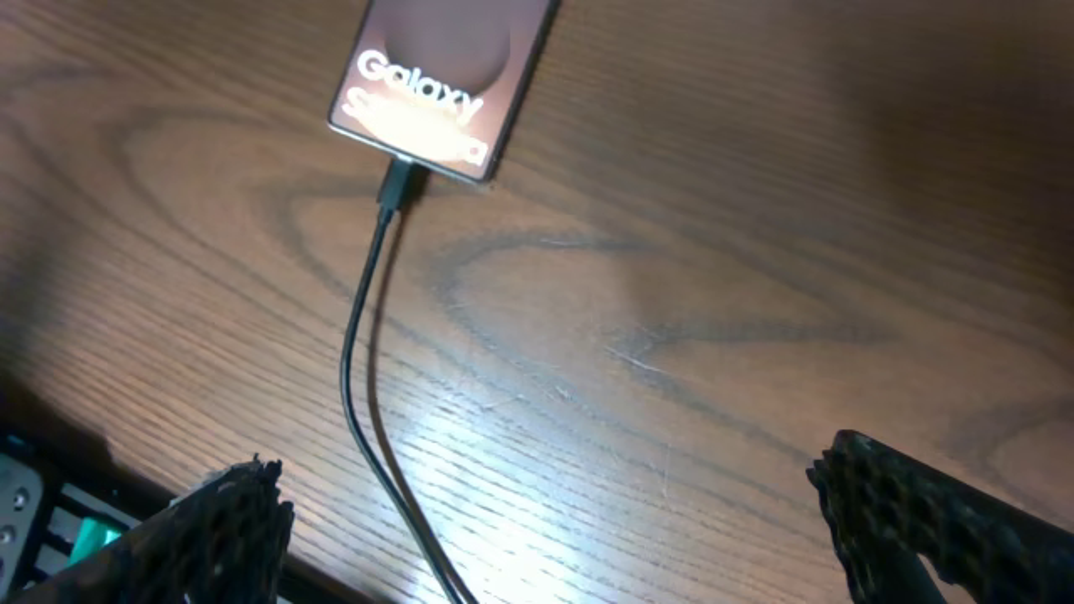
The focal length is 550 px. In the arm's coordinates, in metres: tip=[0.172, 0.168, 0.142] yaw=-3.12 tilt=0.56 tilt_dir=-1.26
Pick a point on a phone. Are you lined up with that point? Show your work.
Phone: at (430, 93)
Going straight down, the gripper lands at: (592, 412)
Gap right in the picture ≈ -0.075 m
Gap up in the picture ≈ 0.149 m
Picture right, in the arm's axes = (cos(yaw), sin(yaw)) = (cos(-3.12), sin(-3.12)) = (-1.000, -0.022)
Picture up, in the arm's axes = (-sin(yaw), cos(yaw)) = (0.022, -1.000)
Move = gap right × picture right + gap up × picture up = -0.075 × (-1.000, -0.022) + 0.149 × (0.022, -1.000) = (0.078, -0.147) m
New position = tip + move = (0.172, 0.168) + (0.078, -0.147) = (0.250, 0.021) m
Distance to move = √(0.078² + (-0.147)²) = 0.166 m
Lined up (within 0.02 m)? 0.166 ≥ 0.02, so no
